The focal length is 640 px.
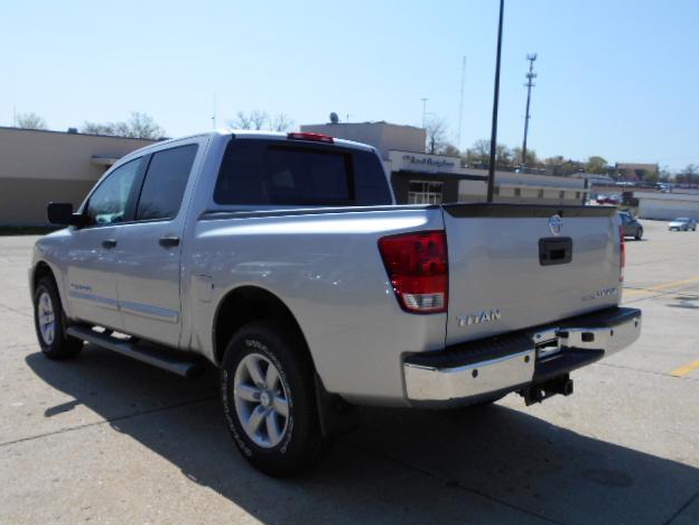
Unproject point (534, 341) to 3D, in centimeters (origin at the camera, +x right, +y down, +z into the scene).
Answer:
(99, 42, 340)

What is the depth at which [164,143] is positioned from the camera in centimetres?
506

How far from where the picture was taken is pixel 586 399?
5.28m

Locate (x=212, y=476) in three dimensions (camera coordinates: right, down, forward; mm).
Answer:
(-803, 1249, 3745)

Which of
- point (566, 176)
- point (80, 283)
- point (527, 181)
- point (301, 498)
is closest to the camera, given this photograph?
point (301, 498)

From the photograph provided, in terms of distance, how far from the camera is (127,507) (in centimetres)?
335

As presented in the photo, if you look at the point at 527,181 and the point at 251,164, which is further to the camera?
the point at 527,181

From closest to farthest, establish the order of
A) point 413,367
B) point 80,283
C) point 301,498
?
point 413,367 → point 301,498 → point 80,283

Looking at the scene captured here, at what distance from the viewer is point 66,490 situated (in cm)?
353

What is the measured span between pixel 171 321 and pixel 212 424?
2.71ft

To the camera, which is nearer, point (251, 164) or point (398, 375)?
point (398, 375)

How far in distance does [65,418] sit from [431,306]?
311 cm

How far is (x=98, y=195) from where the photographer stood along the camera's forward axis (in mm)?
5777

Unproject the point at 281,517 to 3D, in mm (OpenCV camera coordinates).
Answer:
(-346, 1302, 3269)

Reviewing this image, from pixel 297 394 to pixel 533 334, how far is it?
1302 mm

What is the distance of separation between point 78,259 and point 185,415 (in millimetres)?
1824

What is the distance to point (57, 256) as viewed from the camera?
5976 millimetres

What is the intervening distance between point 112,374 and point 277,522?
10.6 ft

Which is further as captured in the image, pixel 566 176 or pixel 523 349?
pixel 566 176

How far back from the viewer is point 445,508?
3.38 meters

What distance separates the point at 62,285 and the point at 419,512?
412 centimetres

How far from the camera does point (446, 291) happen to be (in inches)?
118

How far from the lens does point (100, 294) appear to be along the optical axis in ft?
17.2
